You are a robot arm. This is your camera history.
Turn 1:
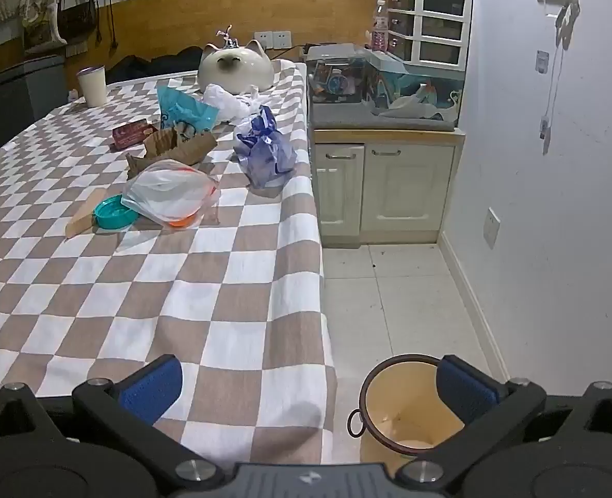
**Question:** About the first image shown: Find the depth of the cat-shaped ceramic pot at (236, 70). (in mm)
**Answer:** 762 mm.

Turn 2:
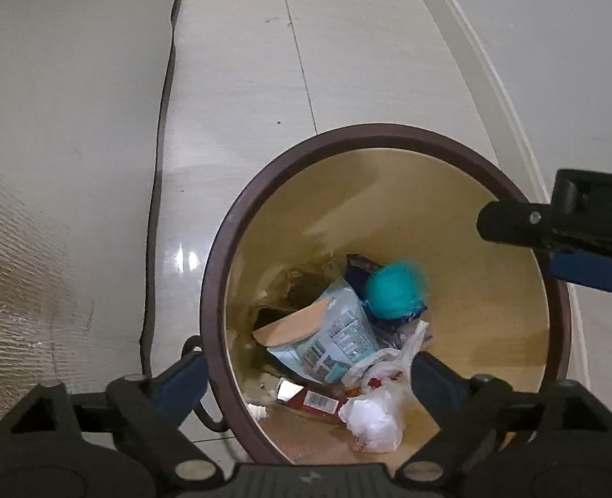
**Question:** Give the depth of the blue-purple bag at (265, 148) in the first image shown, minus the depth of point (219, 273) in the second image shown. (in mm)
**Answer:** 179 mm.

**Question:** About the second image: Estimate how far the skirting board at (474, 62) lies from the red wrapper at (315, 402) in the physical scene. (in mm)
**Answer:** 609 mm.

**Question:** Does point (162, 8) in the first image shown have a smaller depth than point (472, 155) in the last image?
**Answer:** No.

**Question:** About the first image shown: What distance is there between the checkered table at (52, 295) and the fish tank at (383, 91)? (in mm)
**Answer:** 1259 mm.

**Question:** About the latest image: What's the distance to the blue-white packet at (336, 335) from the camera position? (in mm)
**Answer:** 380 mm.

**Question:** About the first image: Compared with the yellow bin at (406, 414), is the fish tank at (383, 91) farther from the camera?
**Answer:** Yes.

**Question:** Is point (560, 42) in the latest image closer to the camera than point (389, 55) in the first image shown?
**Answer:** Yes.

